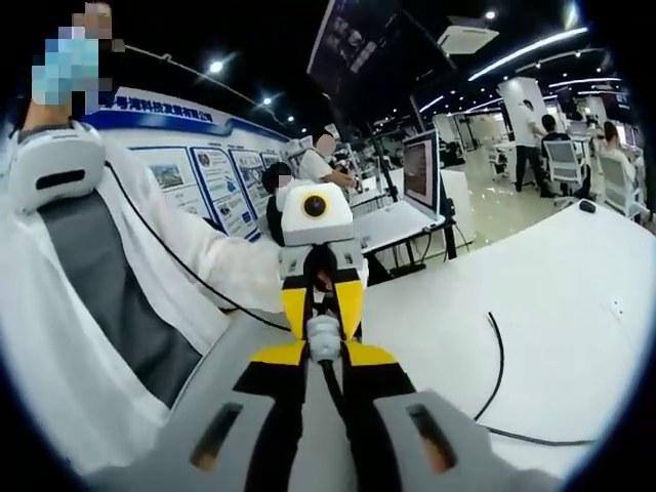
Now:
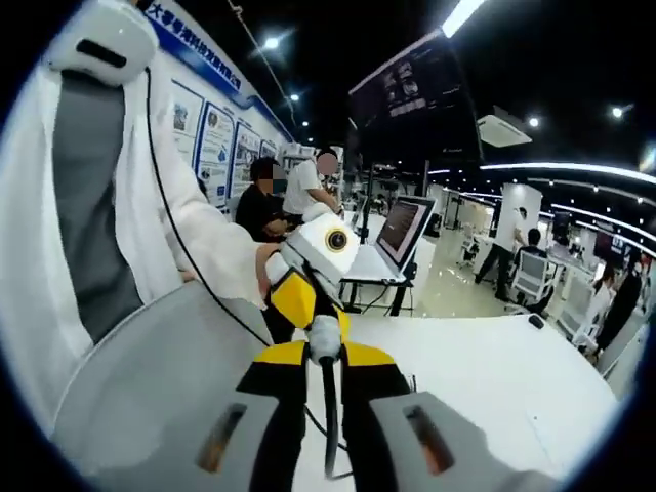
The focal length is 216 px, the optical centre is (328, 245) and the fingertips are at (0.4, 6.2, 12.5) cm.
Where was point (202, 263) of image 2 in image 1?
[246, 289]
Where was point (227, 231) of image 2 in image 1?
[254, 251]
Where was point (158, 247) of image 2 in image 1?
[194, 299]
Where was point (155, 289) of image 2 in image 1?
[208, 336]
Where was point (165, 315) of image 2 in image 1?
[227, 353]
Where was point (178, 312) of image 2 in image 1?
[239, 345]
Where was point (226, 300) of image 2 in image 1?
[275, 316]
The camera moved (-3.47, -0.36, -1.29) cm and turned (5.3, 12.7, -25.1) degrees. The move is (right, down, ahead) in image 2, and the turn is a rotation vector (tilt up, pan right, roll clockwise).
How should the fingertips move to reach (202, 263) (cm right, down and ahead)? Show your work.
Same point in image 1: (246, 289)
Lens distortion: too large to triangulate
Depth by eye ≈ 26.8 cm
Right of the camera ≈ -17.9 cm
Down from the camera ≈ 2.7 cm
Offset = (right, down, depth) - fingertips = (-17.9, 2.7, 26.8) - (0.4, 6.2, 12.5) = (-18.3, -3.5, 14.3) cm
Between the fingers? no
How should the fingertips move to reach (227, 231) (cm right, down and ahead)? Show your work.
Same point in image 1: (254, 251)
Lens distortion: too large to triangulate
Depth by eye ≈ 29.7 cm
Right of the camera ≈ -15.1 cm
Down from the camera ≈ -2.1 cm
Offset = (right, down, depth) - fingertips = (-15.1, -2.1, 29.7) - (0.4, 6.2, 12.5) = (-15.5, -8.3, 17.2) cm
Between the fingers? no
